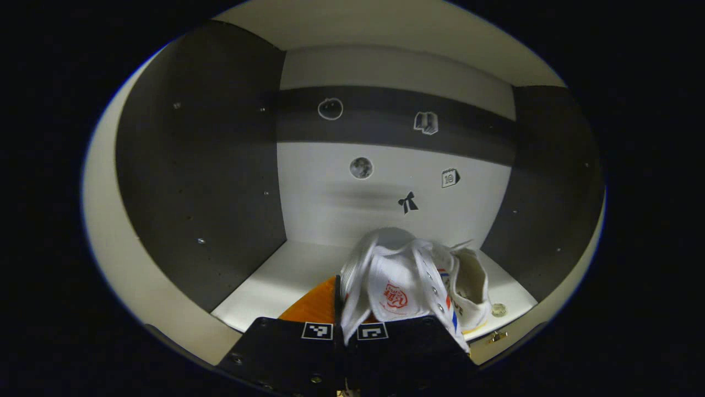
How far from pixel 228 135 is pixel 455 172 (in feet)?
1.261

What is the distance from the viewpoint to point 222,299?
154 millimetres

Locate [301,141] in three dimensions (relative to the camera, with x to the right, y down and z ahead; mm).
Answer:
(-98, -131, 315)

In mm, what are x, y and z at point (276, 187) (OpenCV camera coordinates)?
(-155, -32, 341)

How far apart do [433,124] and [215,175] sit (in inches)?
14.01

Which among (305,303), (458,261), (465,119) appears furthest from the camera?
(465,119)

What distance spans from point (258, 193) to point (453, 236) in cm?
42.4

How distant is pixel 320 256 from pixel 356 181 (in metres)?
0.184

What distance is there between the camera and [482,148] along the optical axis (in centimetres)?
27.4

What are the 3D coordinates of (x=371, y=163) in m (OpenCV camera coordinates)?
(0.037, -0.076, 0.312)

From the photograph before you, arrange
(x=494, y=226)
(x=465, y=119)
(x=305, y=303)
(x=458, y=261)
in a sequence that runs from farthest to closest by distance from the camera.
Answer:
(x=494, y=226)
(x=465, y=119)
(x=458, y=261)
(x=305, y=303)

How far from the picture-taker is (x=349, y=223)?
1.224ft

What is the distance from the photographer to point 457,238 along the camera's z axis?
1.178ft

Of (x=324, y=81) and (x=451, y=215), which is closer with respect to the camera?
(x=324, y=81)

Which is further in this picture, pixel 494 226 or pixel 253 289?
pixel 494 226

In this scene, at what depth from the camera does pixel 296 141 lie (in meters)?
0.315

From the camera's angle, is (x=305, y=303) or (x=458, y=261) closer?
(x=305, y=303)

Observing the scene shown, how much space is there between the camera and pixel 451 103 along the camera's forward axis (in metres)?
0.250

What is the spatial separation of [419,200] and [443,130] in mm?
166

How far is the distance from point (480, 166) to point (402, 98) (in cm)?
21.6

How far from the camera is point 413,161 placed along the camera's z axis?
0.300 meters

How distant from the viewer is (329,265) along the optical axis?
30.0cm

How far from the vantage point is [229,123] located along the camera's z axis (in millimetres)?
169
